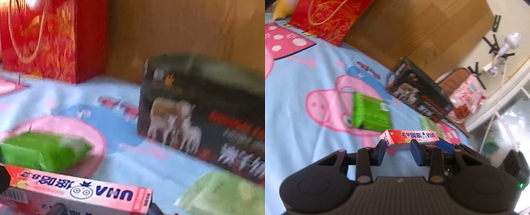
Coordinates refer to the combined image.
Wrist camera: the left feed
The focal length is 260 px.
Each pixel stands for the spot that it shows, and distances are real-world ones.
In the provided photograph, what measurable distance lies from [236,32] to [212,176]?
28.2 centimetres

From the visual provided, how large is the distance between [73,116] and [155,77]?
0.120 metres

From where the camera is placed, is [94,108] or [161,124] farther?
[94,108]

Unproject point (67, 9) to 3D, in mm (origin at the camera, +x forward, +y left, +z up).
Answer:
(401, 102, 164)

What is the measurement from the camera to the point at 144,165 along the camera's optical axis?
236mm

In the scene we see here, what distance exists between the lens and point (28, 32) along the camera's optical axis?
17.78 inches

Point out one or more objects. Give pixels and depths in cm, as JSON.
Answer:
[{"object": "pale-green packet", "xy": [240, 206], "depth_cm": 16.5}, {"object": "red gift bag", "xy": [54, 27], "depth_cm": 42.3}, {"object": "dark gift box", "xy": [233, 129], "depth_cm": 22.2}]

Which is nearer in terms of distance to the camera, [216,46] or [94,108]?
[94,108]

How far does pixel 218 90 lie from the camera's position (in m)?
0.223

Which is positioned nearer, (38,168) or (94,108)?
(38,168)

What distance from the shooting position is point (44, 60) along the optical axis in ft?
1.506

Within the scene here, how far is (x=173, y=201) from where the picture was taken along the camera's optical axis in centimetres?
19.3

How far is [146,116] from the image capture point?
0.277 metres

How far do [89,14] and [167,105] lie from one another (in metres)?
0.256

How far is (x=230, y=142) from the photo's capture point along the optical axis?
0.743ft

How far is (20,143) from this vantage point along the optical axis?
0.725 ft

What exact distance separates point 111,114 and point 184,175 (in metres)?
0.142

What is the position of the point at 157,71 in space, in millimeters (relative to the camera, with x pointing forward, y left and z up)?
(257, -25, 36)
